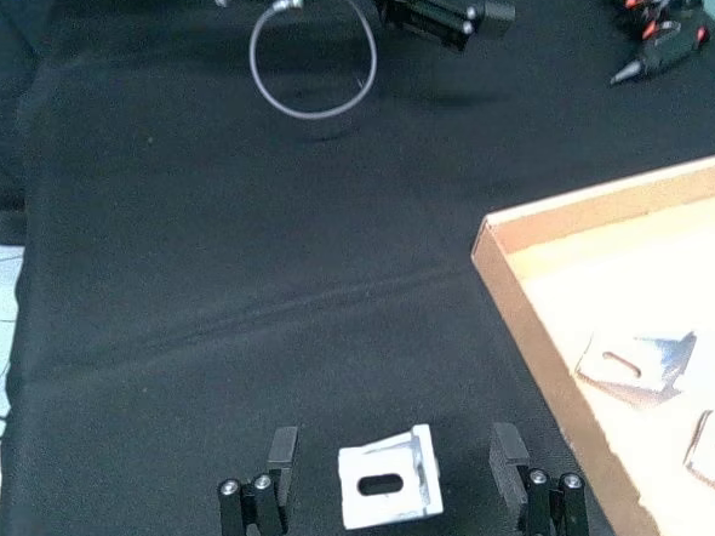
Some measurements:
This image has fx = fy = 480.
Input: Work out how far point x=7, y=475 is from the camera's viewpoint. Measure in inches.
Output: approximately 9.1 inches
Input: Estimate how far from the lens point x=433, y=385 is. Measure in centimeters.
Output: approximately 25.7 centimeters
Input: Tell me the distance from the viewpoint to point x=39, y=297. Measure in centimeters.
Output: approximately 27.7 centimeters
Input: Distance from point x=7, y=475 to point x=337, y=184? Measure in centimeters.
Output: approximately 24.3 centimeters
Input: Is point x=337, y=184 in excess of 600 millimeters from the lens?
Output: no
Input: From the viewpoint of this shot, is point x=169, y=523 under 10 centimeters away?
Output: no
